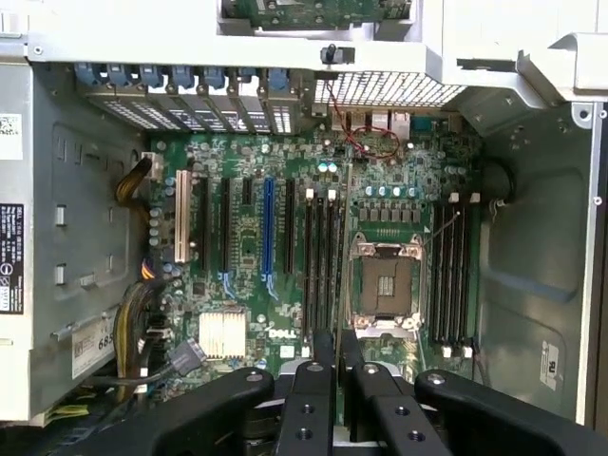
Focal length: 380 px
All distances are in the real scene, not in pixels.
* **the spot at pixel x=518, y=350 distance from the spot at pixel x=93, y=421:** 357 mm
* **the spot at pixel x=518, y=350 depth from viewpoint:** 303 mm
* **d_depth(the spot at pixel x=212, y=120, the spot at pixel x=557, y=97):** 95 mm
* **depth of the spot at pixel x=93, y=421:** 310 mm
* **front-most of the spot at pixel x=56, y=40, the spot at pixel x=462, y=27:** The spot at pixel x=56, y=40
